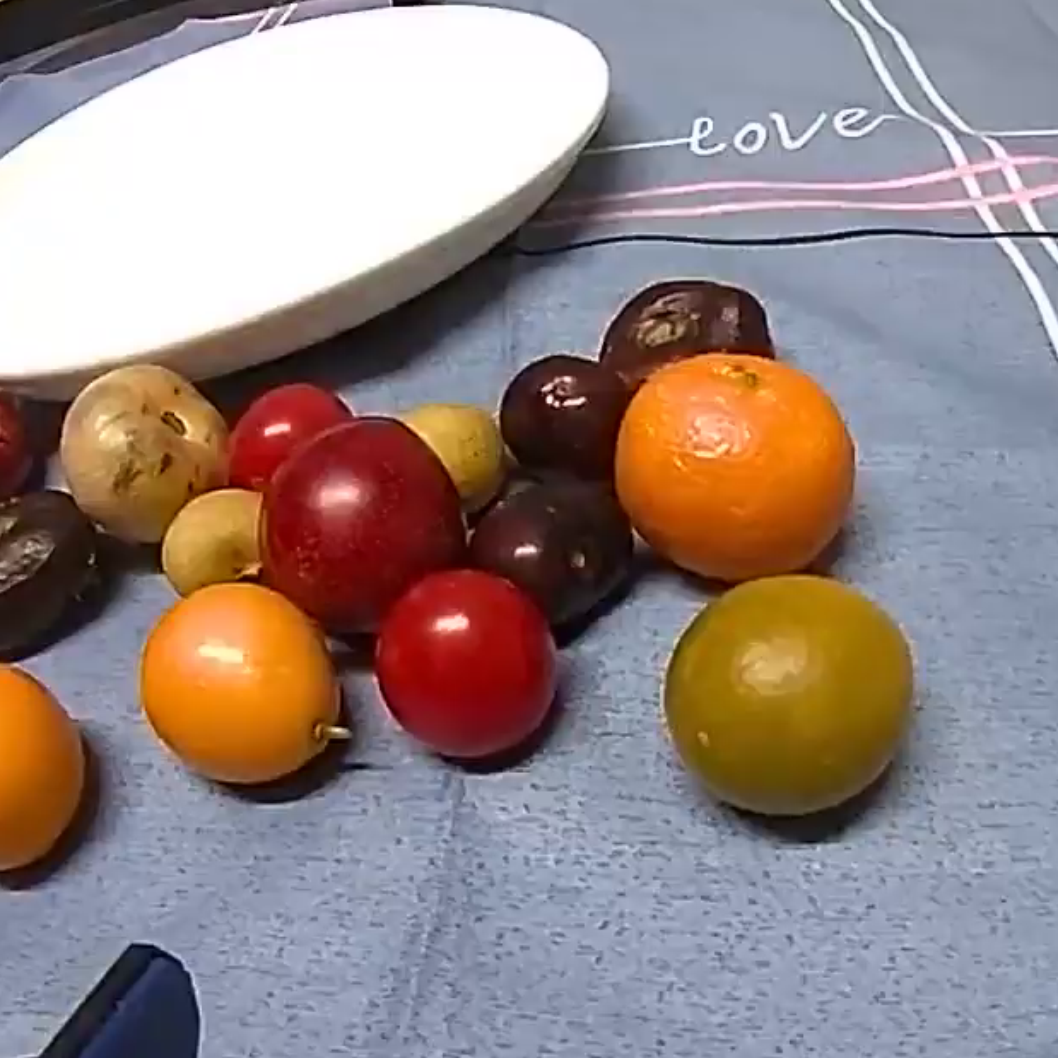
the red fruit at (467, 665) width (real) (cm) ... 3.0
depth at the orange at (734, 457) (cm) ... 18.4
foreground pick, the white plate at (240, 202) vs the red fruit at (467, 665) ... red fruit
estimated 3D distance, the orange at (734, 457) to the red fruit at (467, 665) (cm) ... 6.0
